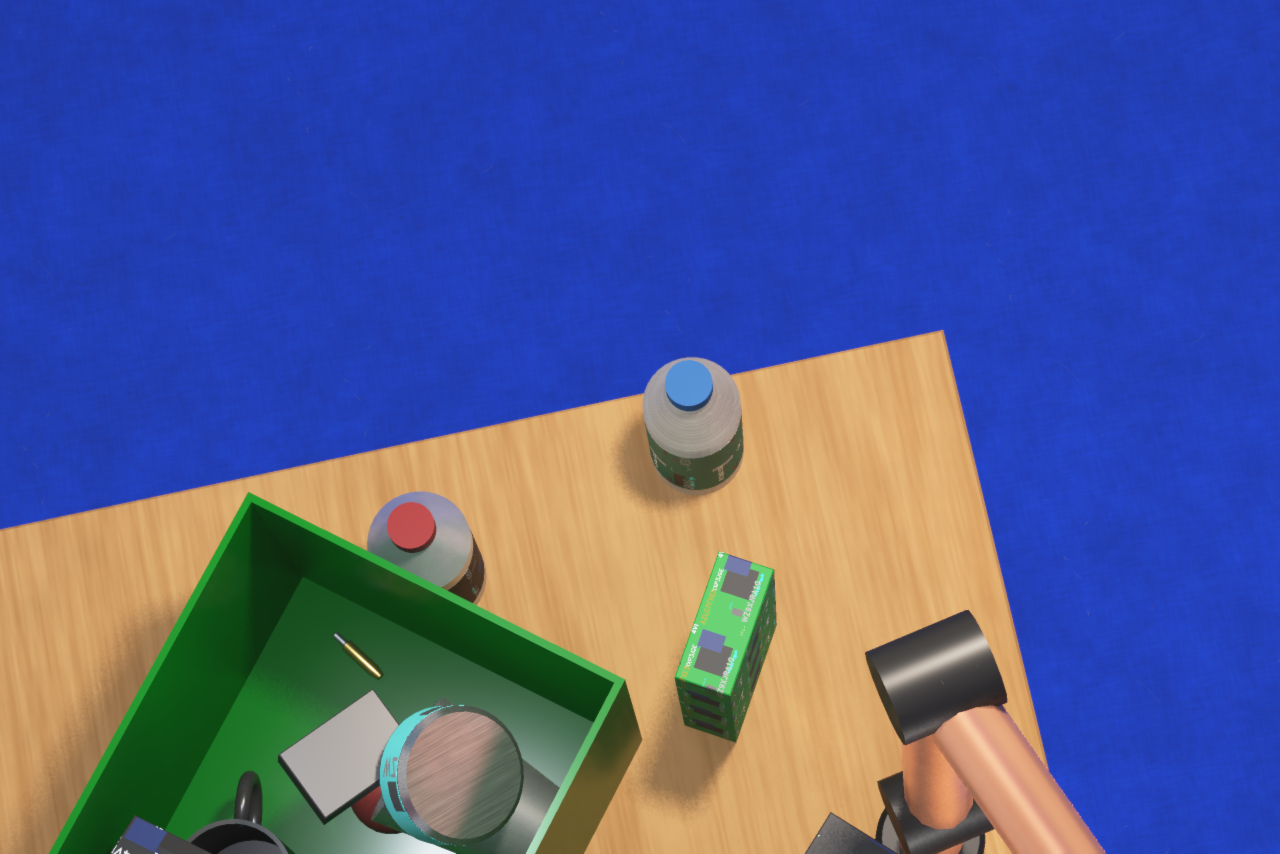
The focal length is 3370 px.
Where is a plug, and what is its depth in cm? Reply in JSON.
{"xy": [359, 656], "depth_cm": 224.6}
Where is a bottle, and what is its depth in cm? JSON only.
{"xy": [430, 543], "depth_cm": 212.6}
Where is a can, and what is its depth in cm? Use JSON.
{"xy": [451, 775], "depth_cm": 204.1}
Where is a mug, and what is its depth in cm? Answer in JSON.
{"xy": [242, 825], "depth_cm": 215.1}
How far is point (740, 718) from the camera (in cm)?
219.8
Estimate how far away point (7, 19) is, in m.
3.267
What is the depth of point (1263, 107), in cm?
318.2
